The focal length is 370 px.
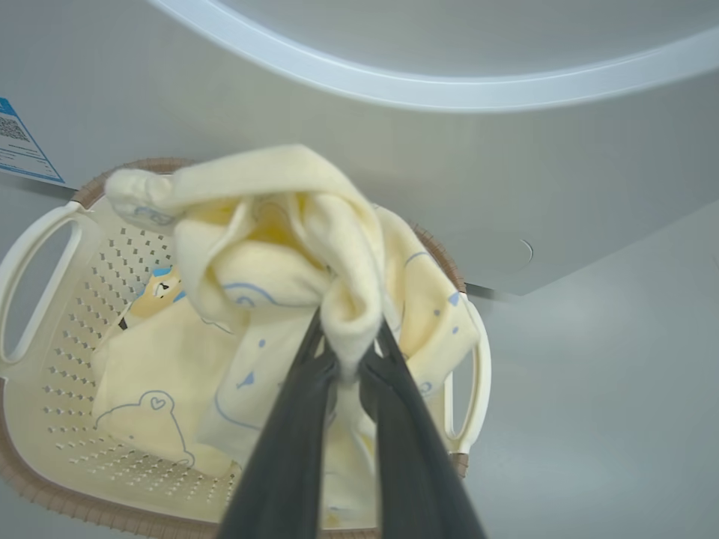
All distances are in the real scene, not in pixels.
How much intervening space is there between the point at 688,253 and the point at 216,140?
82.9 cm

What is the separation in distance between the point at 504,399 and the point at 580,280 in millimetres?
243

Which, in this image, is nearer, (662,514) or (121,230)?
(121,230)

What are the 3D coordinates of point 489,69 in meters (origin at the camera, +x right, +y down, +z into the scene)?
(0.078, -0.119, 0.218)

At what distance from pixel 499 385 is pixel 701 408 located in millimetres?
354

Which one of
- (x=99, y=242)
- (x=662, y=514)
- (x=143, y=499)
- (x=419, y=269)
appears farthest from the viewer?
(x=662, y=514)

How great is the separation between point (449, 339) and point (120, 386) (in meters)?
0.232

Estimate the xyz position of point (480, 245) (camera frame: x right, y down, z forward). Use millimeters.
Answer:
(119, -24, 366)

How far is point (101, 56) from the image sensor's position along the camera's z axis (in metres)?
0.210

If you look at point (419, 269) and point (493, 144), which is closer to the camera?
point (419, 269)

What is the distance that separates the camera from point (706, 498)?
478mm

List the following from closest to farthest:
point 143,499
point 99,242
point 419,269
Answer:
point 419,269
point 143,499
point 99,242

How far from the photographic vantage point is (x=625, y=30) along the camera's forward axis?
0.188 meters

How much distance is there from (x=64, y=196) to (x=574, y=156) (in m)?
0.472

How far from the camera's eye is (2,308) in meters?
0.188

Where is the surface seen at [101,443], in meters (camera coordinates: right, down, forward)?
(-0.172, 0.116, 0.238)

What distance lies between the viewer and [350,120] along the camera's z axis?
0.789 ft

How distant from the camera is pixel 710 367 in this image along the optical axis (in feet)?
1.893

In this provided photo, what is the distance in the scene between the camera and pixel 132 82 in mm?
227

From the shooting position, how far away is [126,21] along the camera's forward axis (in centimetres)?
18.9

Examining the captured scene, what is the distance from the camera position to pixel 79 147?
29.1 centimetres

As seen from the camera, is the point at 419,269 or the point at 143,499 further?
the point at 143,499

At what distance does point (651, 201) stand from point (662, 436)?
0.394 meters
